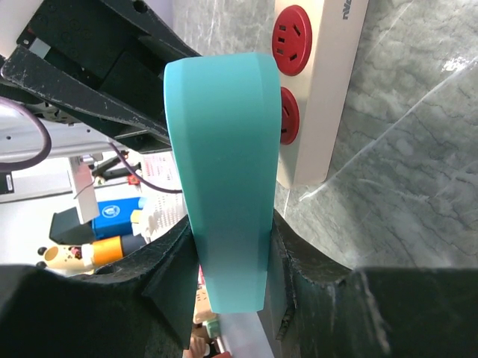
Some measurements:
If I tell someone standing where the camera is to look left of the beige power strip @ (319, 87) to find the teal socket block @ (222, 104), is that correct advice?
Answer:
Yes.
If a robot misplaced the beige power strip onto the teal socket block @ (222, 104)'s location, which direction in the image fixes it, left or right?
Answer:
Right.
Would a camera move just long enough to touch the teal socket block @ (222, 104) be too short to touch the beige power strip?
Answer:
Yes.
